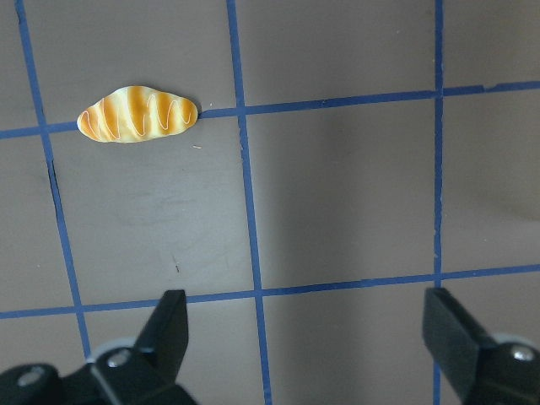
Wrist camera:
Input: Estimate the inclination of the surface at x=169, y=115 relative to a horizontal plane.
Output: About 13 degrees
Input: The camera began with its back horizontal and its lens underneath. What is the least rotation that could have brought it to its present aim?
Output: About 13 degrees
